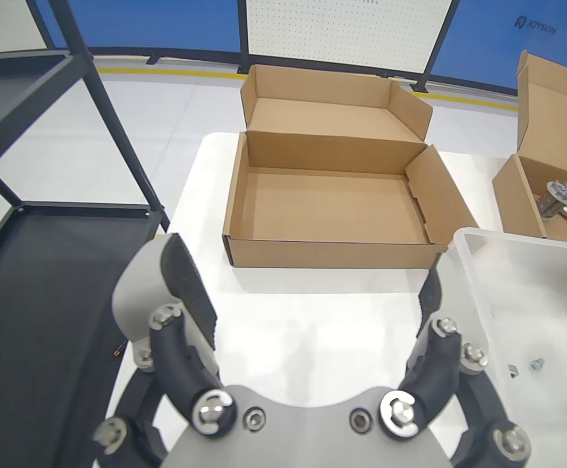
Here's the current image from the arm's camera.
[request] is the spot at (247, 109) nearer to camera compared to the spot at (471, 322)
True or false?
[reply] False.
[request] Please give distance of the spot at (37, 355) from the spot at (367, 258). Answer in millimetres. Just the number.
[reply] 538
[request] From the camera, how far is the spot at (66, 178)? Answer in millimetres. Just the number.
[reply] 1200
